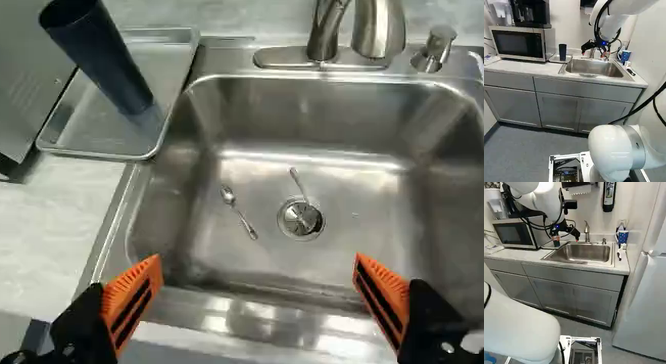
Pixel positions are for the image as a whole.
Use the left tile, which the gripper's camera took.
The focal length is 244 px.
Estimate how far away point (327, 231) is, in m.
0.562
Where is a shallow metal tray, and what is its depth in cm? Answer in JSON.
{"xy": [83, 150], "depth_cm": 43.5}
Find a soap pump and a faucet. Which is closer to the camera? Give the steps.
Soap pump: pixel (435, 49), depth ≈ 40.4 cm
Faucet: pixel (369, 10), depth ≈ 22.6 cm
Depths: 22.6 < 40.4
Answer: faucet
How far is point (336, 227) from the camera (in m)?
0.563
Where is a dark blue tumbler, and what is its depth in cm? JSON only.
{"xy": [95, 49], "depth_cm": 34.2}
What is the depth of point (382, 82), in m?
0.442
